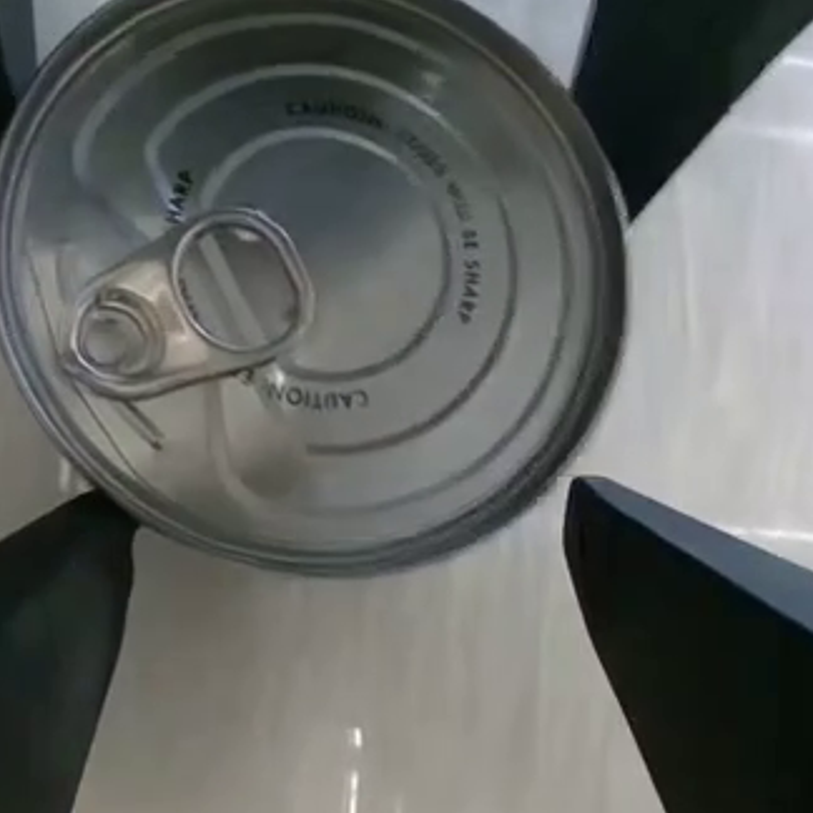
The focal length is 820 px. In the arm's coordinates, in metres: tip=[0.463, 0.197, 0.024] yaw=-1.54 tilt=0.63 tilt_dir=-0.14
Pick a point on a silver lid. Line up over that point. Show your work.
Silver lid: pixel (304, 222)
Where the gripper would land: (372, 525)
Offset right in the image ≈ -0.012 m
Offset up in the image ≈ 0.033 m
Image right, in the arm's axes = (cos(yaw), sin(yaw)) = (cos(-1.54), sin(-1.54)) = (0.031, -1.000)
Image up, in the arm's axes = (-sin(yaw), cos(yaw)) = (1.000, 0.031)
Move = offset right × image right + offset up × image up = -0.012 × (0.031, -1.000) + 0.033 × (1.000, 0.031) = (0.033, 0.013) m
Goal = tip + move = (0.463, 0.197) + (0.033, 0.013) = (0.496, 0.210) m
Distance to move = √(0.033² + 0.013²) = 0.035 m
Lined up to begin with (within 0.02 m)? 0.035 ≥ 0.02, so no
